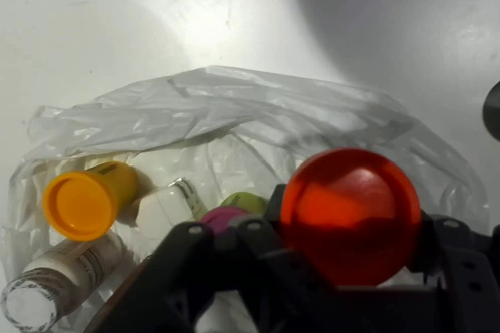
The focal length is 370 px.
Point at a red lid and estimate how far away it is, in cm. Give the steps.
Pixel: (351, 193)
Edge pixels: (298, 168), (409, 263)
Apparent size = sqrt((409 - 298)^2 + (263 - 168)^2) = 146 px
Real size ≈ 5.3 cm
Depth = focal length * real size / apparent size = 370 * 5.3 / 146 = 13.4 cm
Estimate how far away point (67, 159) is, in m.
0.257
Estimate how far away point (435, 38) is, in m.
0.254
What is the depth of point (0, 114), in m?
0.305
